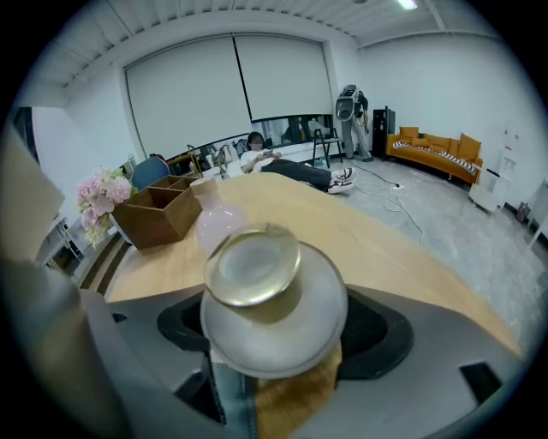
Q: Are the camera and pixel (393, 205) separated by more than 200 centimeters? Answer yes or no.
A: no
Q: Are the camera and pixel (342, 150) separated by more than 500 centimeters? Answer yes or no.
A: no
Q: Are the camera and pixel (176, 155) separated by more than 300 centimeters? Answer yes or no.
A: no
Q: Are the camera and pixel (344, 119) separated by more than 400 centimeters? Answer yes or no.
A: no
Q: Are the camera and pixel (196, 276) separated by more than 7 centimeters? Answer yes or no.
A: yes
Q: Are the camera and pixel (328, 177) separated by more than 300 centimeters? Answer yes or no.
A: no
